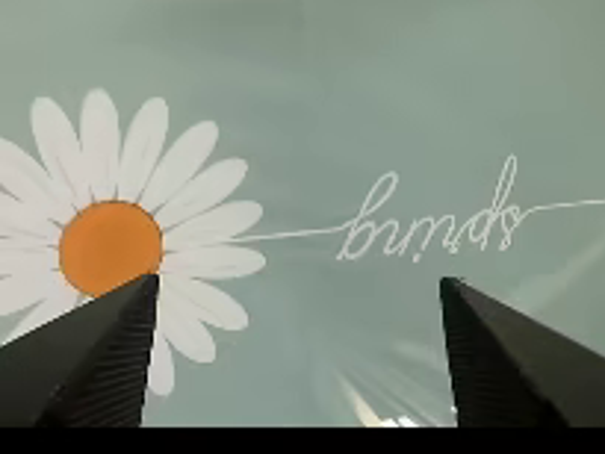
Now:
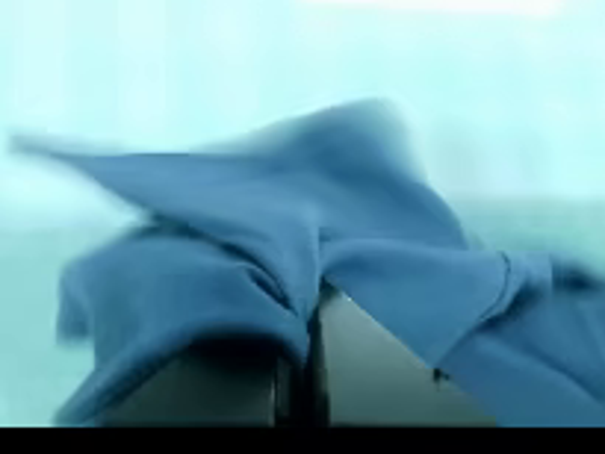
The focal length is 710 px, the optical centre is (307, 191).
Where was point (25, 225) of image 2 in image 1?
out of view
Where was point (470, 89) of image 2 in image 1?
out of view
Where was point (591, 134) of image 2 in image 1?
out of view
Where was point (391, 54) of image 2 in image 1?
out of view
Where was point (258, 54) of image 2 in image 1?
out of view
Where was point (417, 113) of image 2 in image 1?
out of view
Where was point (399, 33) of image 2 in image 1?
out of view
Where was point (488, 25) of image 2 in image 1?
out of view
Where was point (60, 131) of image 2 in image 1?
out of view
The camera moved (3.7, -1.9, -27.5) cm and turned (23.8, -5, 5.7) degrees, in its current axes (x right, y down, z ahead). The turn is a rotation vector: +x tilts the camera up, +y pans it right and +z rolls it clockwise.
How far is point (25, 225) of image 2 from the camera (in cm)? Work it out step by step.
Match in image 1: out of view, so can't triangulate
Estimated depth ≈ 51.3 cm
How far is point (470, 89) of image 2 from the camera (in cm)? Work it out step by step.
Match in image 1: out of view, so can't triangulate
Estimated depth ≈ 68.9 cm
